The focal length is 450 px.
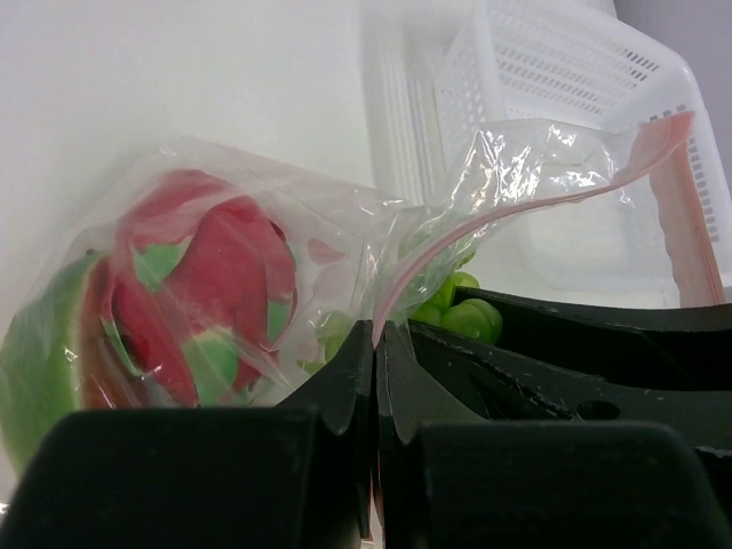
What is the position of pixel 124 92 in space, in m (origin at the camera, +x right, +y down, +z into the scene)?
(-0.160, -0.118, 0.285)

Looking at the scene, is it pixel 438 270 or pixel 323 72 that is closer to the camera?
pixel 438 270

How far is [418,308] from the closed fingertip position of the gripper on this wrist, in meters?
0.024

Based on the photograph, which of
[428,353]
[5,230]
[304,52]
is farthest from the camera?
[304,52]

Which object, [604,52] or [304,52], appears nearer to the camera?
[304,52]

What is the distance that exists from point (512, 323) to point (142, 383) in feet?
0.535

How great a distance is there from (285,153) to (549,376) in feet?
0.889

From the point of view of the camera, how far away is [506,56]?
1.420ft

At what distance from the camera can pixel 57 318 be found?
0.197 metres

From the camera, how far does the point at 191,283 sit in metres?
0.206

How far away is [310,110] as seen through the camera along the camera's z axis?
0.356 metres

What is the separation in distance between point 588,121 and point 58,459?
634 mm

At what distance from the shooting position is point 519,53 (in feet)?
1.425

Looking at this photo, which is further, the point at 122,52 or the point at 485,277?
the point at 485,277

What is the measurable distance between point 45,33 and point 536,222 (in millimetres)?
429

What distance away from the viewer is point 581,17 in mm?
411

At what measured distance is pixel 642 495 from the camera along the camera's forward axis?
3.0cm

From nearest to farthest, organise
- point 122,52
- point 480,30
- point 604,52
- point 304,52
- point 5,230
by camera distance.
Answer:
point 5,230
point 122,52
point 480,30
point 304,52
point 604,52

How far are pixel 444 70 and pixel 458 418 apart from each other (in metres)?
0.432

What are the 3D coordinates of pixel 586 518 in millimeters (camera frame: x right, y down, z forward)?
(14, 16, 29)

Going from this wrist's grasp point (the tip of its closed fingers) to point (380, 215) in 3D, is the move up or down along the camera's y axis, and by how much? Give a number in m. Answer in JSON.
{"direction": "up", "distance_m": 0.067}

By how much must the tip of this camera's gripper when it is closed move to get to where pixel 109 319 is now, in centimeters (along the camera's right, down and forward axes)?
(-12.0, 0.1, 5.1)

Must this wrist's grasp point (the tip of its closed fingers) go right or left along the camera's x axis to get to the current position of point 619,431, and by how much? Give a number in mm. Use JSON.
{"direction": "right", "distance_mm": 18}

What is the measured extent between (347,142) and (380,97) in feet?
0.208

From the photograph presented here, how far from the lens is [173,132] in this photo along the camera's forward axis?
11.64 inches

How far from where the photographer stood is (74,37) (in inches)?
10.92

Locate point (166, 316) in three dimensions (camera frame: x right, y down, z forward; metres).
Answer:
(-0.094, 0.019, 0.203)
